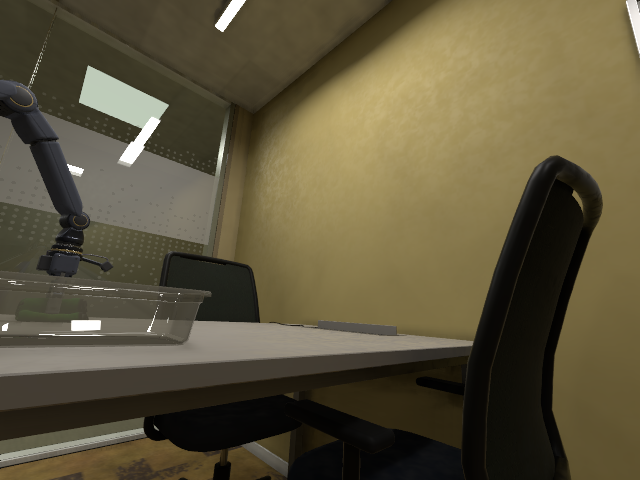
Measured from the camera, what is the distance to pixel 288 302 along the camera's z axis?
180.0cm

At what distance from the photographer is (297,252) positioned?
184.2 centimetres

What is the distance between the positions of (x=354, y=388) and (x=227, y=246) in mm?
1535

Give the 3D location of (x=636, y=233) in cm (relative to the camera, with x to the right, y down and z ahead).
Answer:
(85.5, -1.8, 79.7)

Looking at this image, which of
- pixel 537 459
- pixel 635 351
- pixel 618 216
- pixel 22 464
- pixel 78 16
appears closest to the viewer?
pixel 537 459

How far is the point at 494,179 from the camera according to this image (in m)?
1.09

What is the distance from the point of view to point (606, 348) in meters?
0.79

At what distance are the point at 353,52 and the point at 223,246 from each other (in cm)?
166.8

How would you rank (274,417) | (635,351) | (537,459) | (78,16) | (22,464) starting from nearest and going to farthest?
(537,459)
(635,351)
(274,417)
(22,464)
(78,16)

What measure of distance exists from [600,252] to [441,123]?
765 millimetres

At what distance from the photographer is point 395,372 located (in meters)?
0.65

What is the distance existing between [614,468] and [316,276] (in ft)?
4.12

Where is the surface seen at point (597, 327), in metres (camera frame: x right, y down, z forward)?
(0.764, 0.241, 0.812)

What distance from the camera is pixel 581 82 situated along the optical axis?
0.96 m

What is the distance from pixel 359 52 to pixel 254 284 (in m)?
1.54

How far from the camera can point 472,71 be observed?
124.9 centimetres

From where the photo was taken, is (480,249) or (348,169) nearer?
(480,249)

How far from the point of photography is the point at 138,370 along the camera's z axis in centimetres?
26.3

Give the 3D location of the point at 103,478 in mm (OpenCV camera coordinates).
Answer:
(-1021, 1125, 1391)

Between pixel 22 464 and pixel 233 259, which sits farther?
pixel 233 259

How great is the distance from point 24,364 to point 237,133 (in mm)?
2644

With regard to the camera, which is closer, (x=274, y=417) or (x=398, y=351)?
(x=398, y=351)

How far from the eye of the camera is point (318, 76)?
2.10 metres
